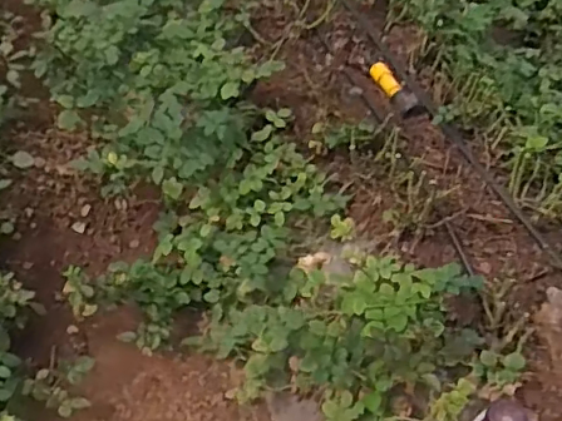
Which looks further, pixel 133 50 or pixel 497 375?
pixel 133 50

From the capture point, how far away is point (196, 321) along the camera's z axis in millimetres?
1626

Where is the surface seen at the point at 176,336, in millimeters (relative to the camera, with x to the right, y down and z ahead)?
(-242, 291, 1624)

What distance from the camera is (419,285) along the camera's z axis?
130.4 cm

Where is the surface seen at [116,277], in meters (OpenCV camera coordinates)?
(-0.361, 0.147, 1.540)

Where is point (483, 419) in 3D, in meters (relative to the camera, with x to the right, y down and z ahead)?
(0.313, 0.323, 1.080)

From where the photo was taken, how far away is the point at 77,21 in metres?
2.076

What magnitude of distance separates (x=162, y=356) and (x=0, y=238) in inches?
21.06

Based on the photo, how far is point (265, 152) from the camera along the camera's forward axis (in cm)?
161.4

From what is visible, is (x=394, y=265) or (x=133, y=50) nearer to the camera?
(x=394, y=265)

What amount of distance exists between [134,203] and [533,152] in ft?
3.349

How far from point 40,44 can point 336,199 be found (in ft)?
3.148

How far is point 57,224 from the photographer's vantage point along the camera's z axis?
73.11 inches

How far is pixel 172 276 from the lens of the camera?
5.265ft

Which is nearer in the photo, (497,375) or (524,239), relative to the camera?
(497,375)

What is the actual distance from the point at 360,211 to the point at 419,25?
0.599m

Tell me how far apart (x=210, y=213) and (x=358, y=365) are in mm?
513

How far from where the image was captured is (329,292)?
1.290 meters

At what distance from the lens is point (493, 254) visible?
4.895 feet

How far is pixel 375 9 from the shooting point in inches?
75.65

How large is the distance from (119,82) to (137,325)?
669 mm

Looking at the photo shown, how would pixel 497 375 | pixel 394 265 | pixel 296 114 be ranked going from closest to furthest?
1. pixel 497 375
2. pixel 394 265
3. pixel 296 114

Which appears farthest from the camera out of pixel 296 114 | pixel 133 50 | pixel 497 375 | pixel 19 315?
pixel 133 50
